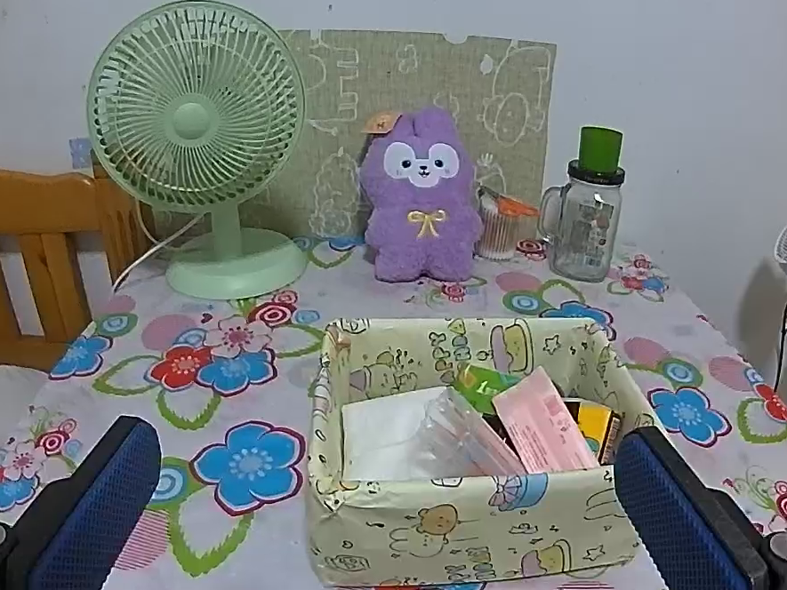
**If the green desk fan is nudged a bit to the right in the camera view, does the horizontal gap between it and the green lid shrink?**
Yes.

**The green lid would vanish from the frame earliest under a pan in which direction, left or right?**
Left.

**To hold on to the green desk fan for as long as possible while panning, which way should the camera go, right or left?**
Left.

